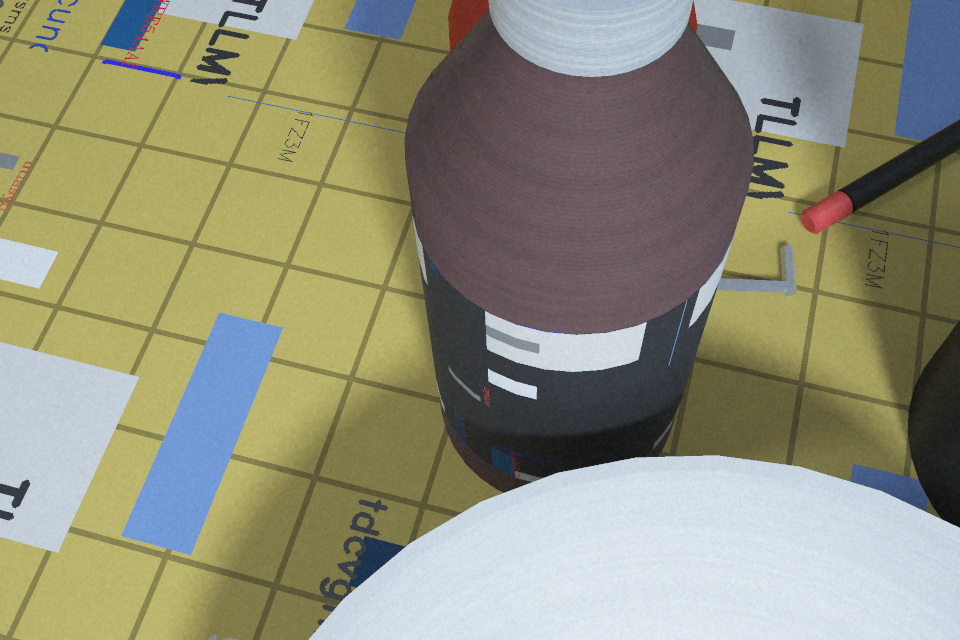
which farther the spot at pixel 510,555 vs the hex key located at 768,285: hex key located at 768,285
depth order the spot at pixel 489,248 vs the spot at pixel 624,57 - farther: spot at pixel 489,248
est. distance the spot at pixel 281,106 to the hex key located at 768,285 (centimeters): 15.3
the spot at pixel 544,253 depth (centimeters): 17.7
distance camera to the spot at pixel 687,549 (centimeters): 23.6
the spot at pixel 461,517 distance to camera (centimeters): 21.4
